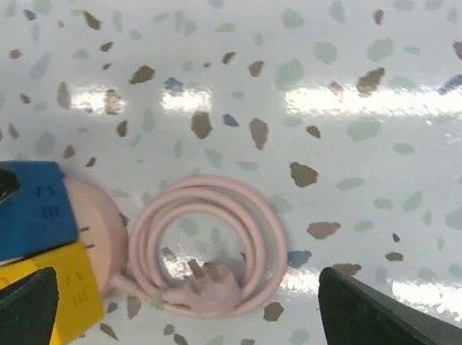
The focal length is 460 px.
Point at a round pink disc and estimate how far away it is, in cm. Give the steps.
Pixel: (96, 225)
Edges: (89, 181), (114, 277)
Apparent size = √((114 − 89)² + (277 − 181)²) = 99 px
Actual size ≈ 7.5 cm
Distance = focal length × actual size / apparent size = 460 × 7.5 / 99 = 34.8 cm
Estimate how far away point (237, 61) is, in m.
0.300
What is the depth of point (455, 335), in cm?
9.0
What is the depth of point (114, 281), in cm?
33.3
